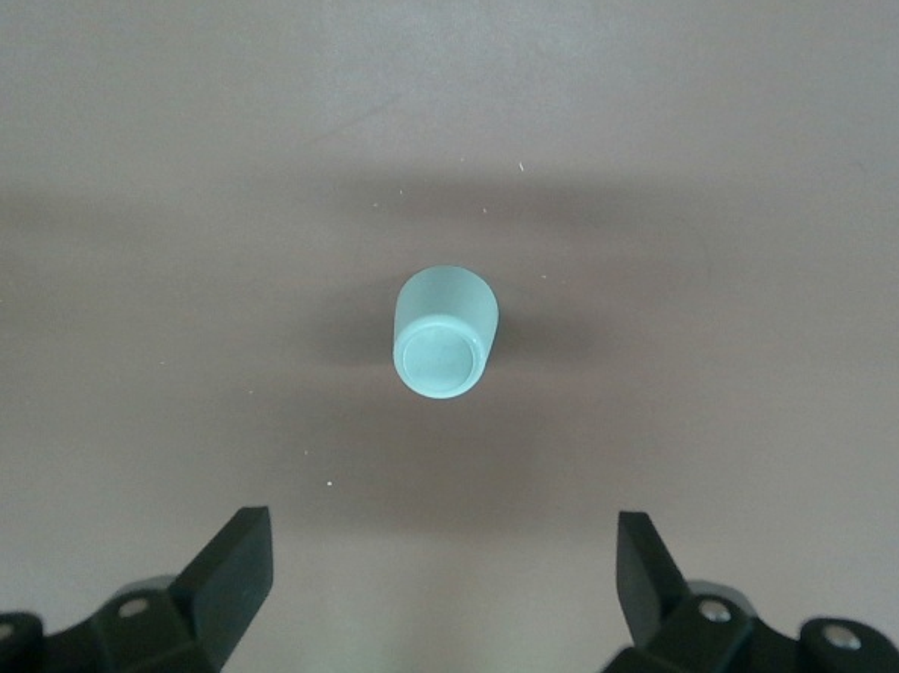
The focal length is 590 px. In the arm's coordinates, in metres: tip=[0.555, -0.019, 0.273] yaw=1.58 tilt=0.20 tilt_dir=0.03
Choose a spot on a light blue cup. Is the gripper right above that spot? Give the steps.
Light blue cup: pixel (446, 316)
Going straight down, the gripper lands at: (467, 289)
Error right in the picture ≈ -0.011 m
Error up in the picture ≈ -0.004 m
Picture right, in the arm's axes = (cos(yaw), sin(yaw)) = (cos(1.58), sin(1.58)) = (-0.009, 1.000)
Picture up, in the arm's axes = (-sin(yaw), cos(yaw)) = (-1.000, -0.009)
Move = error right × picture right + error up × picture up = -0.011 × (-0.009, 1.000) + (-0.004) × (-1.000, -0.009) = (0.004, -0.011) m
New position = tip + move = (0.555, -0.019) + (0.004, -0.011) = (0.559, -0.030) m
Distance to move = √(0.004² + (-0.011)²) = 0.012 m
Lined up (within 0.02 m)? 0.012 < 0.02, so yes
